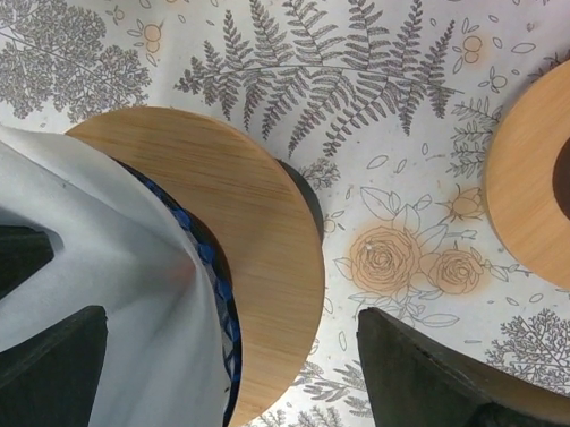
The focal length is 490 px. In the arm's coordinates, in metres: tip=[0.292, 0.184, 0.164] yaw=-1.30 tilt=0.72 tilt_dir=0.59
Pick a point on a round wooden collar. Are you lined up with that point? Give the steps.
Round wooden collar: at (210, 167)
Going straight down, the gripper lands at: (244, 303)
Gap right in the image ≈ -0.010 m
Gap up in the image ≈ 0.044 m
Image right, in the arm's axes = (cos(yaw), sin(yaw)) = (cos(-1.30), sin(-1.30)) = (0.267, -0.964)
Image up, in the arm's axes = (-sin(yaw), cos(yaw)) = (0.964, 0.267)
Move = gap right × image right + gap up × image up = -0.010 × (0.267, -0.964) + 0.044 × (0.964, 0.267) = (0.040, 0.021) m
Goal = tip + move = (0.292, 0.184) + (0.040, 0.021) = (0.332, 0.205) m
Length of the move = √(0.040² + 0.021²) = 0.045 m
Lined up (within 0.02 m)? 0.045 ≥ 0.02, so no
